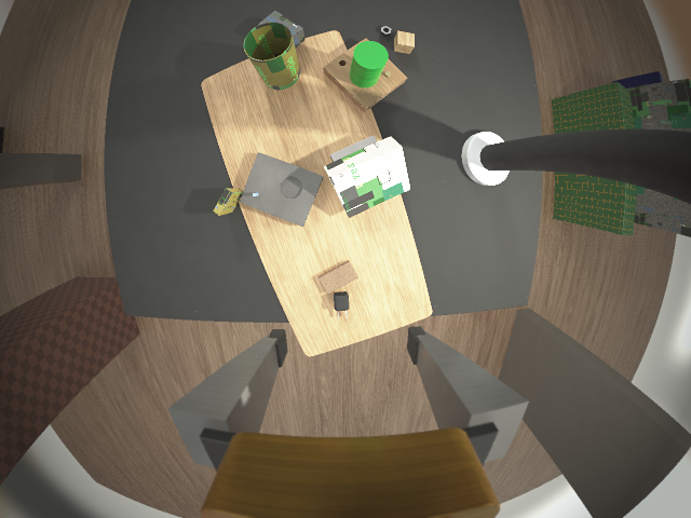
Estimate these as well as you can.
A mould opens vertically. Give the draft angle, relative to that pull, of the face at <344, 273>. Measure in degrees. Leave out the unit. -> 90
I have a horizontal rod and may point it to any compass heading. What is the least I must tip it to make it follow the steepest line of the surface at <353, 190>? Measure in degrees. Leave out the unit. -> 38
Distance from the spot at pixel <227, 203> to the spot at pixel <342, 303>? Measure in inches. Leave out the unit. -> 9
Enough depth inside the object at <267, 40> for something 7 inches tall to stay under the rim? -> no
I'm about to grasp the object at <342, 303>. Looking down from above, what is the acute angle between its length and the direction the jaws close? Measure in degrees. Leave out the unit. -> 88
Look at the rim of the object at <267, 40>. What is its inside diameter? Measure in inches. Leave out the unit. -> 2
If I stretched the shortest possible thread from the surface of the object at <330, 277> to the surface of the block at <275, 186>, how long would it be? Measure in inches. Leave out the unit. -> 3
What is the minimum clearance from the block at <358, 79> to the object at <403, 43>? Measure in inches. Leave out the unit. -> 1
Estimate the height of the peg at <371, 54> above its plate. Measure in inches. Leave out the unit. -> 3
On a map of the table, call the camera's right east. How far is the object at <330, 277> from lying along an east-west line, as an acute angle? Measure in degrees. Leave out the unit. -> 28
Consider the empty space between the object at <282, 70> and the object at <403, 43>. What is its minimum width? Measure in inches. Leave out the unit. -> 6
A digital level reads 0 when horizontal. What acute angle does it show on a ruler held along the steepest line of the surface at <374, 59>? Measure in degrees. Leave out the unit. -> 0
